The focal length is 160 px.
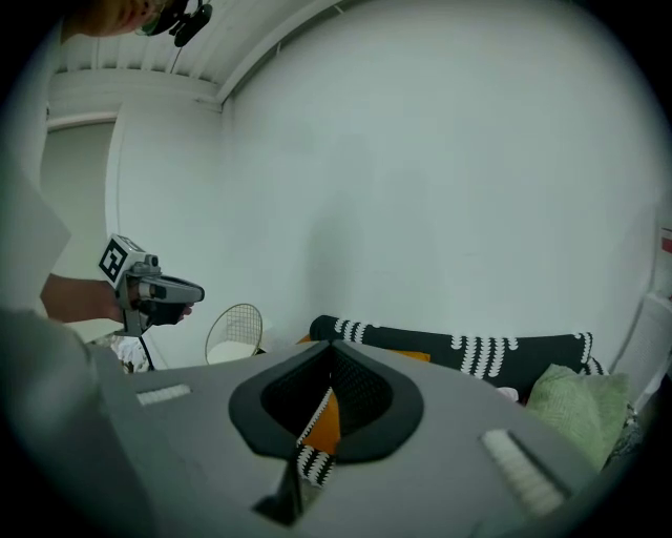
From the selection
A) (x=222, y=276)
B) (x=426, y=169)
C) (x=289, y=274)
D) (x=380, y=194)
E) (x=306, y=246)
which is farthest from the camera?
(x=222, y=276)

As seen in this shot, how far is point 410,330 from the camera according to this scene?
694 millimetres

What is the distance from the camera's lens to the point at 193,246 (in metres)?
1.006

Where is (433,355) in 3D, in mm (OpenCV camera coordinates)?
(444, 406, 583)

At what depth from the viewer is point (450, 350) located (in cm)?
54.6

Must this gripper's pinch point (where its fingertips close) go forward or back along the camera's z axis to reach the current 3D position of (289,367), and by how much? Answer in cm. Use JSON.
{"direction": "back", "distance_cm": 3.2}

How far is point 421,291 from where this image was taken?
0.634 m

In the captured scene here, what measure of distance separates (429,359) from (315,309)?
2.305ft

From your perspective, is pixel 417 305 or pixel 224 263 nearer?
pixel 417 305

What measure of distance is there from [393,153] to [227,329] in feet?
5.376

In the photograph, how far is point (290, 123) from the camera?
30.12 inches

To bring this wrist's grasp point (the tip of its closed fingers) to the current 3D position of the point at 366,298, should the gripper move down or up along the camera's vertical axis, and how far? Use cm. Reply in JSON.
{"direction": "down", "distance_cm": 12.3}

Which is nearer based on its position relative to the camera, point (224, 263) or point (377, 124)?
point (377, 124)

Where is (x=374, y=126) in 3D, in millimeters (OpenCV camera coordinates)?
(177, -604, 551)

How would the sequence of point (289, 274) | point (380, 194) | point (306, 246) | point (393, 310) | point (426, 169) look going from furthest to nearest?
point (289, 274) → point (306, 246) → point (393, 310) → point (380, 194) → point (426, 169)

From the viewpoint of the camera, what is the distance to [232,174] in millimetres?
1203

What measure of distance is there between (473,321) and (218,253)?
174.3 cm

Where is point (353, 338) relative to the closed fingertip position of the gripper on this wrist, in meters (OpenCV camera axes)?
(0.113, 0.348, 0.700)

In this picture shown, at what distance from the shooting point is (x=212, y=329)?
1056mm

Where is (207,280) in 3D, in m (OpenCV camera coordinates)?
(-1.030, 0.124, 1.089)

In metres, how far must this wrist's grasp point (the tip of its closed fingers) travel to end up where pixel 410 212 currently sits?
0.631

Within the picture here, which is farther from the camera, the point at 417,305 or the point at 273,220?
the point at 273,220

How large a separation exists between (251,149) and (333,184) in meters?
0.864

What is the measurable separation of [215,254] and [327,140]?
121.1 centimetres

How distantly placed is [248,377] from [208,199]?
1.586m

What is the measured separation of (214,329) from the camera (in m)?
1.069

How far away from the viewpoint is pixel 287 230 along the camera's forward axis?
38.58 inches
